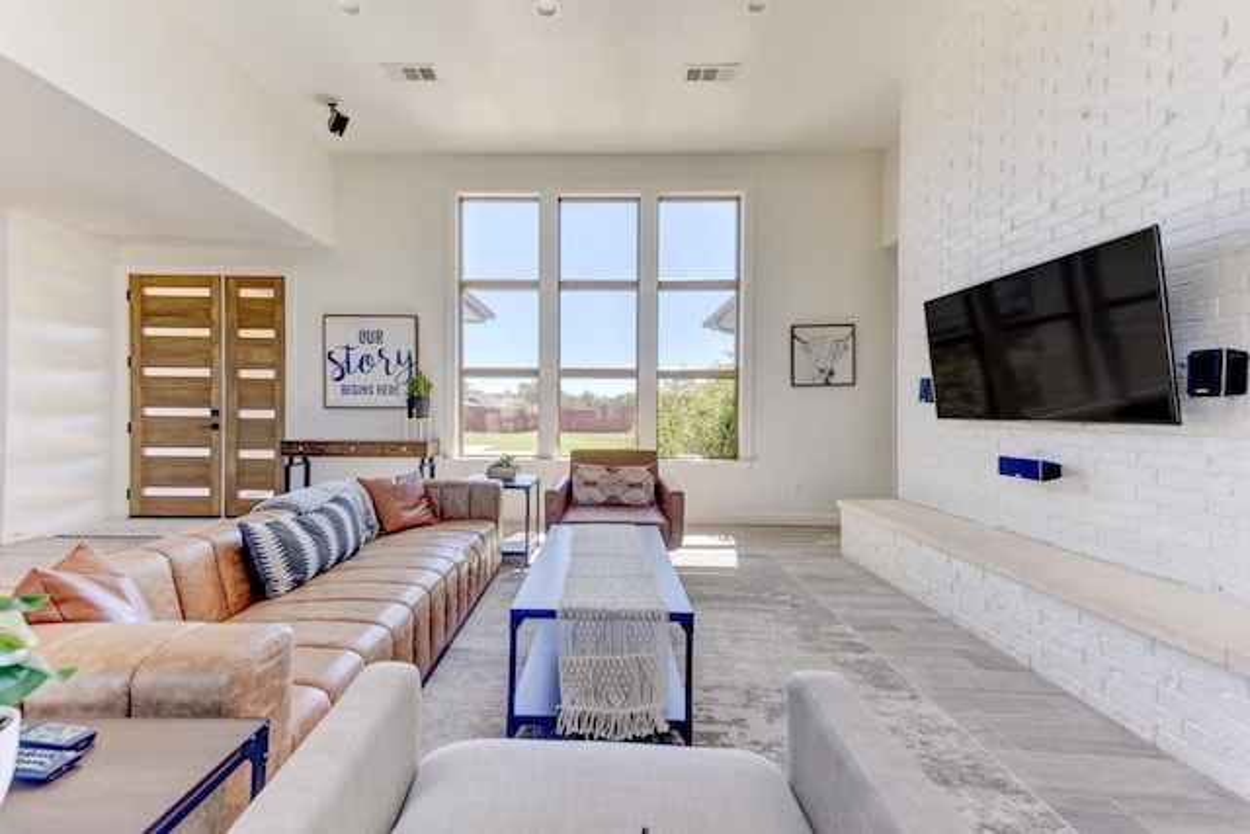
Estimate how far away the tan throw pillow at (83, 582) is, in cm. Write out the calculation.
Edges: (14, 590), (139, 589)
Real size ≈ 33.6 cm
Size in the image = √((139 − 14)² + (590 − 589)²) = 125 px
Focal length ≈ 590 px
Distance from the camera = focal length × real size / size in the image = 590 × 33.6 / 125 = 158.6 cm
